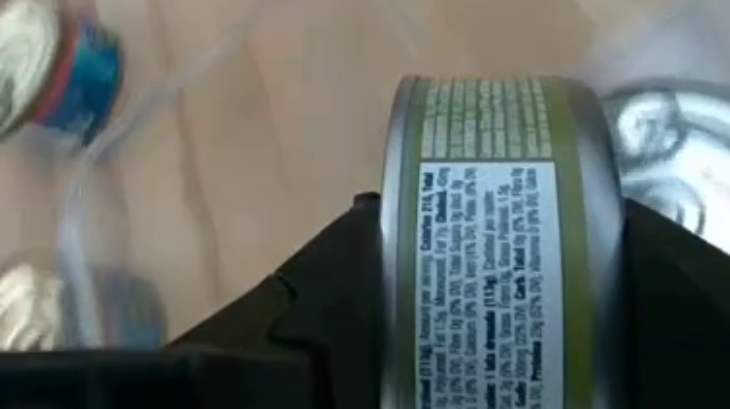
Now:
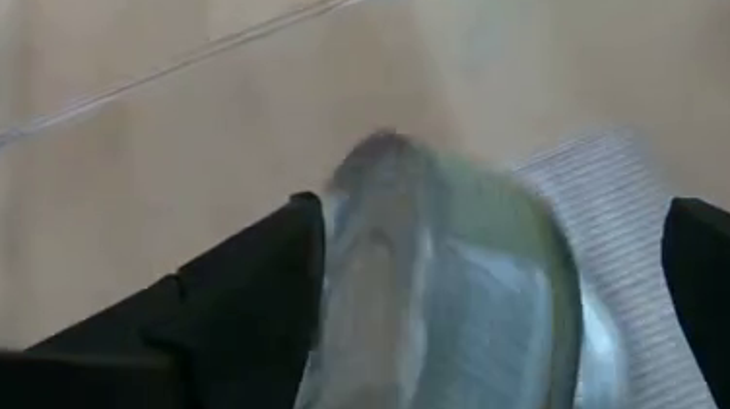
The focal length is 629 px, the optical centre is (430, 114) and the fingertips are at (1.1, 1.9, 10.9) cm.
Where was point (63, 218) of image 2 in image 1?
[231, 165]
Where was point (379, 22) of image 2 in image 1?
out of view
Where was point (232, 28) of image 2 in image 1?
out of view
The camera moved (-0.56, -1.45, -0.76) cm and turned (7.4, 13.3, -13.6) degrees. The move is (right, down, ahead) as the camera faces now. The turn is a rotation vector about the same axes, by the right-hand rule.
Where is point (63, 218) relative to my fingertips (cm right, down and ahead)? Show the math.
Same point in image 1: (231, 165)
Lens distortion: small
With the camera's turn undone = (231, 165) rotated by (-7.4, -13.3, 13.6) degrees = (33, 184)
Shift in y = 184 - 218 = -34 px
Pixels from centre = 184 - 114 = 70 px
Depth = (focal length × move down - pixels from centre × move ahead) / shift = (629 × (-1.45) - 70 × (-0.76)) / (-34) = (-912.05 - (-53.2)) / (-34) = -858.85 / (-34) = 25.3 cm
Right of the camera = (x - centre x) × depth / focal length = (63 - 430) × 25.3 / 629 = -14.8 cm
Down from the camera = (y - centre y) × depth / focal length = (218 - 114) × 25.3 / 629 = 4.2 cm
Offset = (right, down, depth) - fingertips = (-14.8, 4.2, 25.3) - (1.1, 1.9, 10.9) = (-15.9, 2.3, 14.4) cm
Between the fingers? no
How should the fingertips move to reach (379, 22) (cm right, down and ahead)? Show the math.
Same point in image 1: out of view, so can't triangulate
Depth by eye ≈ 28.0 cm
Right of the camera = (x - centre x) × depth / focal length = (379 - 430) × 28.0 / 629 = -2.3 cm
Down from the camera = (y - centre y) × depth / focal length = (22 - 114) × 28.0 / 629 = -4.1 cm
Offset = (right, down, depth) - fingertips = (-2.3, -4.1, 28.0) - (1.1, 1.9, 10.9) = (-3.4, -6.0, 17.1) cm
Between the fingers? no
